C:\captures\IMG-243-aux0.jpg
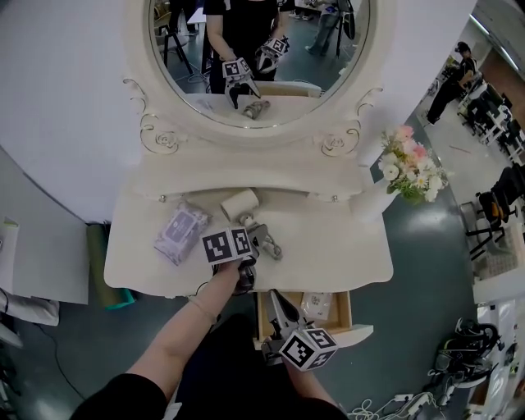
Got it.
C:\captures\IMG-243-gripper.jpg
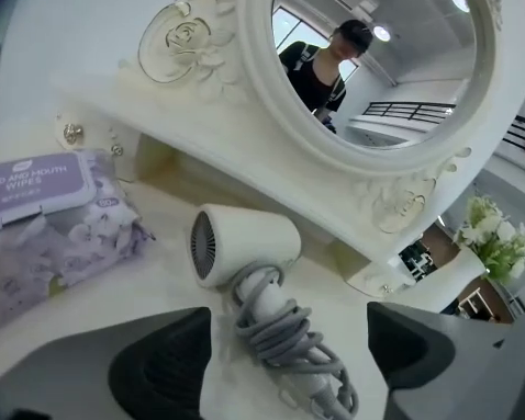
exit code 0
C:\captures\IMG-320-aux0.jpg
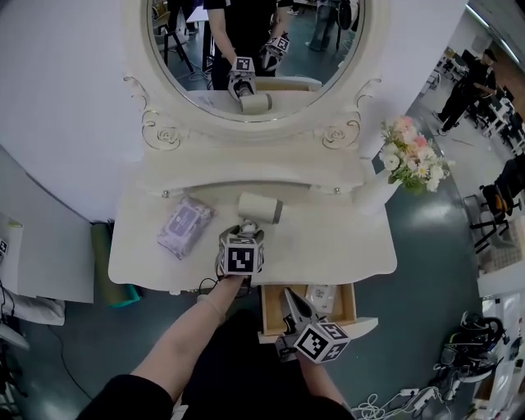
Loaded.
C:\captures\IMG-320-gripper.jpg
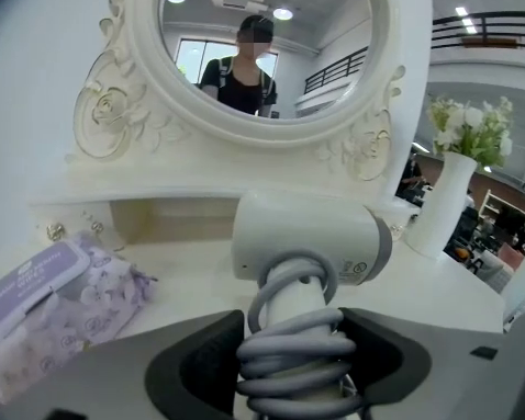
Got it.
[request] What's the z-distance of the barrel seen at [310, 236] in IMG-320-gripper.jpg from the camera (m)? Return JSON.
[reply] {"value_m": 0.091}
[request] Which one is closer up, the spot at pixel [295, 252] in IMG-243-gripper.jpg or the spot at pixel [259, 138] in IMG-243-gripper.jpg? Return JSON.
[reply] {"value": "spot at pixel [295, 252] in IMG-243-gripper.jpg"}
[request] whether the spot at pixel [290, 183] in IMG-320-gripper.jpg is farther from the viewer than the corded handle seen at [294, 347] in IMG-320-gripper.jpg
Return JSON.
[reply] {"value": true}
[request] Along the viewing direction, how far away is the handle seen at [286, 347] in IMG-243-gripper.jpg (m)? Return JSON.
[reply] {"value_m": 0.090}
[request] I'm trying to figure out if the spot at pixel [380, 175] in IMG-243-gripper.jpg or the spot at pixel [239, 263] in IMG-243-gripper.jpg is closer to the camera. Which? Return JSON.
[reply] {"value": "spot at pixel [239, 263] in IMG-243-gripper.jpg"}
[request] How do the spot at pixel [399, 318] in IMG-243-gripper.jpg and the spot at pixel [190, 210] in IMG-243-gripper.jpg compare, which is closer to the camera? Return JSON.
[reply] {"value": "spot at pixel [399, 318] in IMG-243-gripper.jpg"}
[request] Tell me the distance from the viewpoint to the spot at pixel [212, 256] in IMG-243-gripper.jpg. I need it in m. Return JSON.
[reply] {"value_m": 0.122}
